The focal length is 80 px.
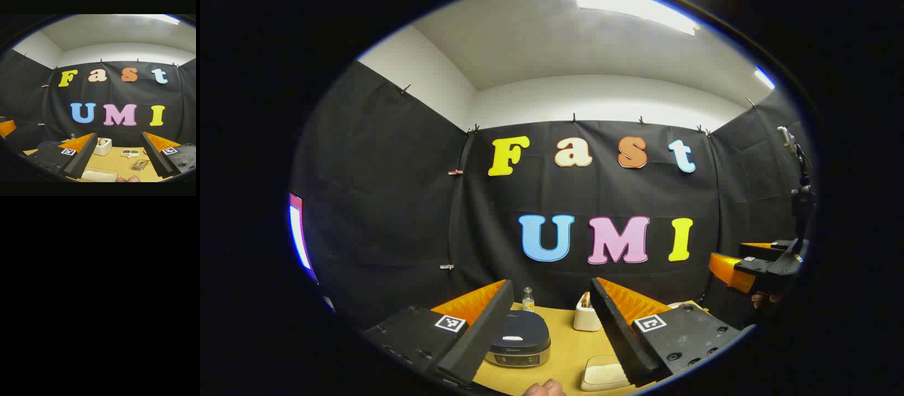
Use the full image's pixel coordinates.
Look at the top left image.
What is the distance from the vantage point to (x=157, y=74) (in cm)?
72.6

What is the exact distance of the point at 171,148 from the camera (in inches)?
1.76

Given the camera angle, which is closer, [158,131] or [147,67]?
[158,131]

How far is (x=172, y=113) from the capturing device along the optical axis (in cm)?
60.1

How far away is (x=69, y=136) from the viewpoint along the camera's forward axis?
96.4 centimetres

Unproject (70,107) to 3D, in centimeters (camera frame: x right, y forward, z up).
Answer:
(-35.3, 100.4, -12.9)

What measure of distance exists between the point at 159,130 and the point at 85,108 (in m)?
0.87

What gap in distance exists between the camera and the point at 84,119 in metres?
0.92

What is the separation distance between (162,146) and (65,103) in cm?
109.6

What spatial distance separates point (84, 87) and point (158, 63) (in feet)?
3.25

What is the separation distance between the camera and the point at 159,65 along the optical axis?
73.4 cm

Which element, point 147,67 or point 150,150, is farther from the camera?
point 147,67

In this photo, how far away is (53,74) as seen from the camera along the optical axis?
1111mm

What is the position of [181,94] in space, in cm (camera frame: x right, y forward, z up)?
(95.1, 58.4, 8.1)

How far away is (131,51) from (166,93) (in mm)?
805

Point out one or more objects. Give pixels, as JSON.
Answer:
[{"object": "shallow white rice tray", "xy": [99, 175]}]

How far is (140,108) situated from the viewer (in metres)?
0.74
